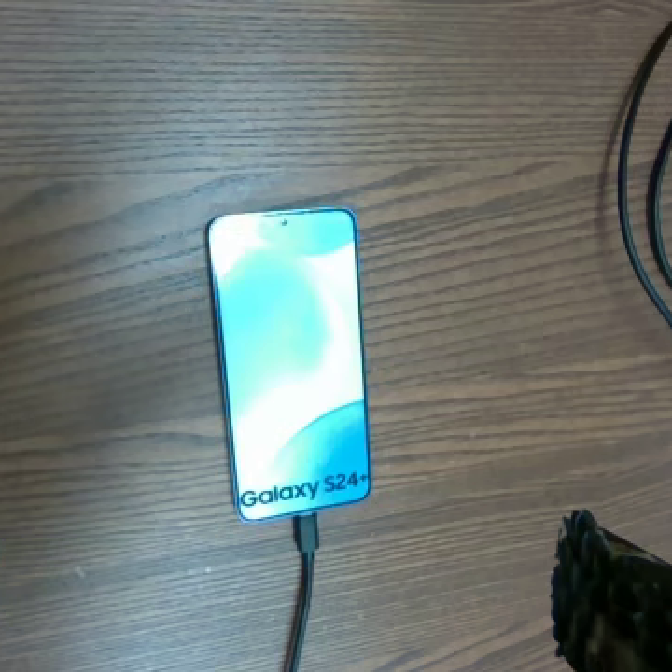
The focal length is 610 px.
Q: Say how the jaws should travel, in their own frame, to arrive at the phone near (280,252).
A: right 0.1 inches, down 0.9 inches, forward 8.6 inches
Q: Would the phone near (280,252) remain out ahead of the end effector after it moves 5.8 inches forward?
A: yes
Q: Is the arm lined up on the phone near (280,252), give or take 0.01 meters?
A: no
